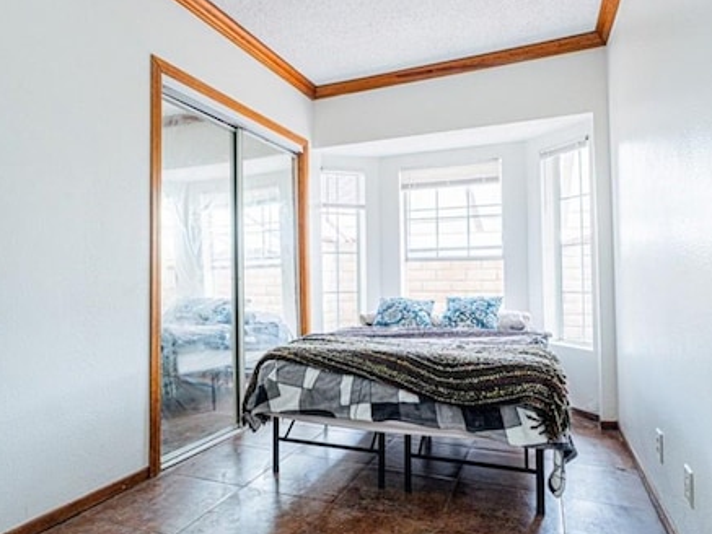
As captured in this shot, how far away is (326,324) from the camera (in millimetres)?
4872

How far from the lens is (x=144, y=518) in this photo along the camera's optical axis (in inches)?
87.2

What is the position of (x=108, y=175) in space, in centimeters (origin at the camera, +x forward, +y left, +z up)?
(246, 126, 47)

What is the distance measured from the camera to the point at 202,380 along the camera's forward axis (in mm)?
3260

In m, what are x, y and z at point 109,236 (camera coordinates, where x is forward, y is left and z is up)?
(2.46, 1.25, 0.15)

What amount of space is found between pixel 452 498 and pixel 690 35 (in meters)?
2.14

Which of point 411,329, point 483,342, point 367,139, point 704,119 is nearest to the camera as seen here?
point 704,119

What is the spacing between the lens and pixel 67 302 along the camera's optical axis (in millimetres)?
2237

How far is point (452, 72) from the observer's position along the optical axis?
4.13 meters

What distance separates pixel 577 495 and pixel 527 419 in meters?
0.65

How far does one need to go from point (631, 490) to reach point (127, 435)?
8.42ft

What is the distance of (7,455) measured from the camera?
1970 millimetres

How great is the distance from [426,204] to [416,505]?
323cm

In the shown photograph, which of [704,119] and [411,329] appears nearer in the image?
[704,119]

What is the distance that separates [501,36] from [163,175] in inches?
103

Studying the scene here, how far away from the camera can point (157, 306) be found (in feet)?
8.98

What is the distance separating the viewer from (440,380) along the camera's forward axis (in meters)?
2.30

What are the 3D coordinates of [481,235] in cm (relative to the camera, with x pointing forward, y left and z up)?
(479, -121, 31)

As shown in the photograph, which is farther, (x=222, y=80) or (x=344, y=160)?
(x=344, y=160)

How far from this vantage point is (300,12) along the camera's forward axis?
3254mm

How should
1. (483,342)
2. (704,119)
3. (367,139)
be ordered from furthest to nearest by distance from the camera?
(367,139), (483,342), (704,119)

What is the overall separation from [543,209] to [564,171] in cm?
37

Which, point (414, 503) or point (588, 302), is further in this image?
point (588, 302)
